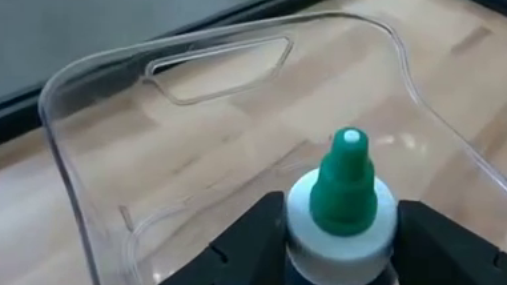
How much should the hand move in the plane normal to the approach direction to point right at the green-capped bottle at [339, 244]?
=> 2 mm left and 2 mm down
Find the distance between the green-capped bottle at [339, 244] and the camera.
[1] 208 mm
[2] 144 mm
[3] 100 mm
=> 3
